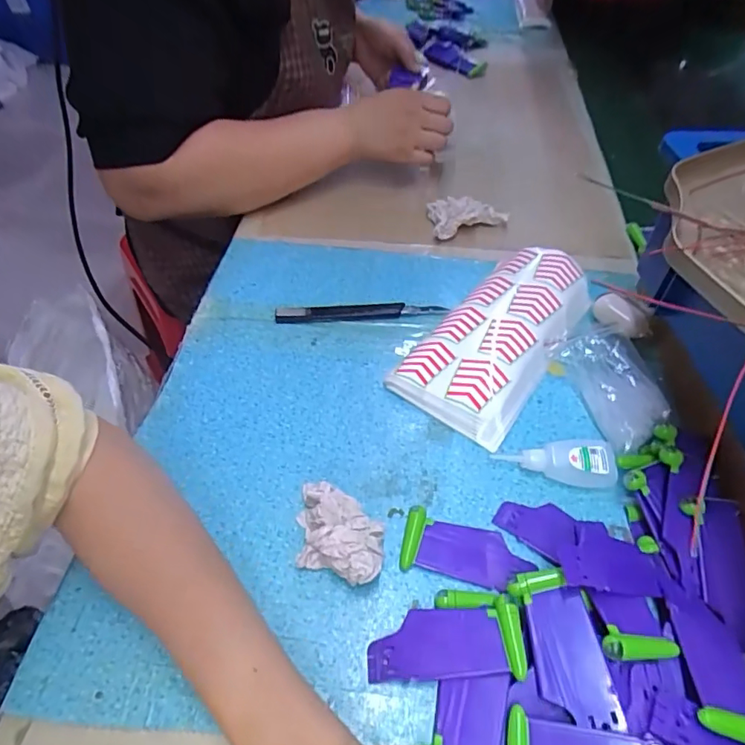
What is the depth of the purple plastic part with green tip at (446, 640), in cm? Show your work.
Edge pixels: (367, 648), (524, 645)
Real size ≈ 9.2 cm
Size in pixels = √((524 - 367)² + (648 - 645)²) = 157 px
Focal length ≈ 510 px
Depth = focal length · real size / size in pixels = 510 · 9.2 / 157 = 29.9 cm
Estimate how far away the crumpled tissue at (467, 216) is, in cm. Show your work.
Edge pixels: (433, 235), (508, 215)
Real size ≈ 8.7 cm
Size in pixels = √((508 - 433)² + (235 - 215)²) = 78 px
Depth = focal length · real size / size in pixels = 510 · 8.7 / 78 = 56.9 cm
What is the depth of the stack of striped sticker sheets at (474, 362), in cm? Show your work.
Edge pixels: (554, 249), (442, 423)
Real size ≈ 18.8 cm
Size in pixels = √((554 - 442)² + (423 - 249)²) = 207 px
Depth = focal length · real size / size in pixels = 510 · 18.8 / 207 = 46.3 cm
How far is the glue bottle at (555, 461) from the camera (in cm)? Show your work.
Edge pixels: (491, 458), (615, 458)
Real size ≈ 9.2 cm
Size in pixels = 615 - 491 = 124 px
Depth = focal length · real size / size in pixels = 510 · 9.2 / 124 = 37.8 cm
